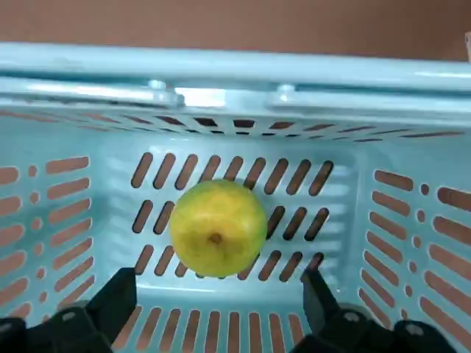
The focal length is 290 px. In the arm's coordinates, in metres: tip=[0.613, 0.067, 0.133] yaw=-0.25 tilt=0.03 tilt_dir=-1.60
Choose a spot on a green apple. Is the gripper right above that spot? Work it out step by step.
Green apple: pixel (219, 227)
Going straight down, the gripper lands at: (226, 234)
Error right in the picture ≈ -0.005 m
Error up in the picture ≈ 0.005 m
Picture right, in the arm's axes = (cos(yaw), sin(yaw)) = (cos(-0.25), sin(-0.25)) = (0.969, -0.247)
Picture up, in the arm's axes = (-sin(yaw), cos(yaw)) = (0.247, 0.969)
Move = error right × picture right + error up × picture up = -0.005 × (0.969, -0.247) + 0.005 × (0.247, 0.969) = (-0.004, 0.006) m
Target = tip + move = (0.613, 0.067) + (-0.004, 0.006) = (0.609, 0.073) m
Length of the move = √((-0.004)² + 0.006²) = 0.007 m
Lined up (within 0.02 m)? 0.007 < 0.02, so yes
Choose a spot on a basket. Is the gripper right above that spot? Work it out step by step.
Basket: pixel (294, 62)
Going straight down, the gripper lands at: (226, 234)
Error right in the picture ≈ 0.028 m
Error up in the picture ≈ 0.097 m
Picture right, in the arm's axes = (cos(yaw), sin(yaw)) = (cos(-0.25), sin(-0.25)) = (0.969, -0.247)
Picture up, in the arm's axes = (-sin(yaw), cos(yaw)) = (0.247, 0.969)
Move = error right × picture right + error up × picture up = 0.028 × (0.969, -0.247) + 0.097 × (0.247, 0.969) = (0.051, 0.087) m
Target = tip + move = (0.613, 0.067) + (0.051, 0.087) = (0.664, 0.154) m
Length of the move = √(0.051² + 0.087²) = 0.101 m
Lined up (within 0.02 m)? 0.101 ≥ 0.02, so no
